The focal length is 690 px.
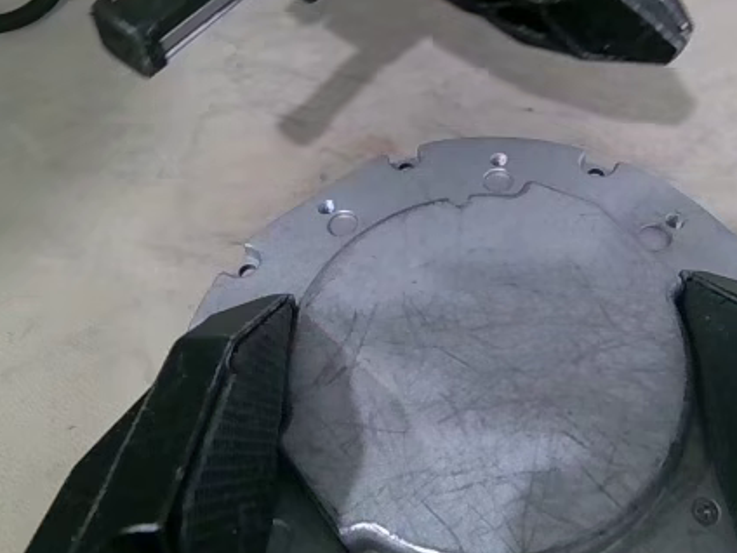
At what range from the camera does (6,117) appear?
17.6cm

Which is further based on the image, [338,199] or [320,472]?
[338,199]

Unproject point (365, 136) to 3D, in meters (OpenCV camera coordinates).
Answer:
(0.000, -0.032, 0.155)

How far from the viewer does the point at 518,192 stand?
0.11 m

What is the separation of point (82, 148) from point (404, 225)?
95mm

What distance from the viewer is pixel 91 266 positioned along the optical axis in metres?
0.15

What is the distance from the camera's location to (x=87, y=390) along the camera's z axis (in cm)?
13.5

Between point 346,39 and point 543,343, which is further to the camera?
point 346,39

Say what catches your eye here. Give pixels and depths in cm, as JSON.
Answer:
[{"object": "silver-grey round lid", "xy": [475, 419], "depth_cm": 9.3}]

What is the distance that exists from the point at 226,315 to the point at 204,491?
3.2cm

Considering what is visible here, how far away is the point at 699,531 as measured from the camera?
84 mm

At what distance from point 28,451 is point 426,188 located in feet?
0.29

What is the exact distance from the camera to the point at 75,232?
0.15 m

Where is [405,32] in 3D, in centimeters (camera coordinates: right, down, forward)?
(0.9, -6.1, 16.8)

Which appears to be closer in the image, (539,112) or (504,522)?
(504,522)

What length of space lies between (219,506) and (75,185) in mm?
115

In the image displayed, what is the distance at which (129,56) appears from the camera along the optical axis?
11.0 cm

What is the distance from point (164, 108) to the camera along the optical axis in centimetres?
16.9
